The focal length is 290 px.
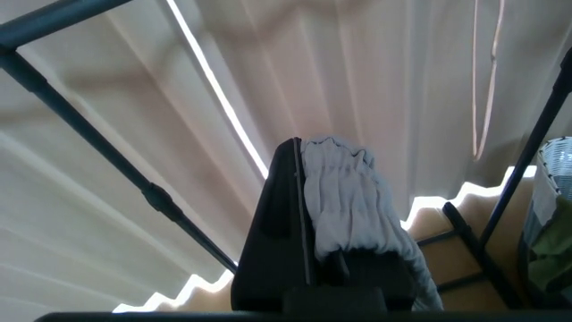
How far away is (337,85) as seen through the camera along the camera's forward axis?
0.63 metres

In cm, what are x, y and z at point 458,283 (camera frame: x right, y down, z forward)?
(59.1, 41.6, 97.2)

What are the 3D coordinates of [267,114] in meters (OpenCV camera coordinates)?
(-0.034, -0.103, 0.650)

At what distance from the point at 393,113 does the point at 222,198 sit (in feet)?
1.73

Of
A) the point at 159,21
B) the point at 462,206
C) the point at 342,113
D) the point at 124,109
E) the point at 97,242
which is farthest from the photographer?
the point at 462,206

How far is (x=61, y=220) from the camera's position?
0.77m

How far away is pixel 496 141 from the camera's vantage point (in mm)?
928

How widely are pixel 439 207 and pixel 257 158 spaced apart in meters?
0.82

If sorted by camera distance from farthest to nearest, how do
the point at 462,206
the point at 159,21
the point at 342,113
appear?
the point at 462,206, the point at 342,113, the point at 159,21

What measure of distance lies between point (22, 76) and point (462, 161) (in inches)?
42.91

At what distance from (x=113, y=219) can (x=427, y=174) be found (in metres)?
0.99

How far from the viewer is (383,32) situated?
1.857ft

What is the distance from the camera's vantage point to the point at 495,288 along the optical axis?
3.070 feet

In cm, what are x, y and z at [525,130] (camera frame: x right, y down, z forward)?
(76.4, -9.4, 90.9)

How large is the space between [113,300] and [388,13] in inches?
53.51

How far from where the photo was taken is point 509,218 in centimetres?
104.5

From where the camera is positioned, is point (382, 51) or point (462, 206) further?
point (462, 206)

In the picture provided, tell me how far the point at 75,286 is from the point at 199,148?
774mm

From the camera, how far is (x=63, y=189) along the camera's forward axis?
27.39 inches

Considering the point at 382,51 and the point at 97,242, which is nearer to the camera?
the point at 382,51

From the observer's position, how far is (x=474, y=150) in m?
0.92

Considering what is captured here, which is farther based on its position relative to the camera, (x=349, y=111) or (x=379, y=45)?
(x=349, y=111)

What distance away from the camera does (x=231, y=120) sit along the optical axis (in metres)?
0.62
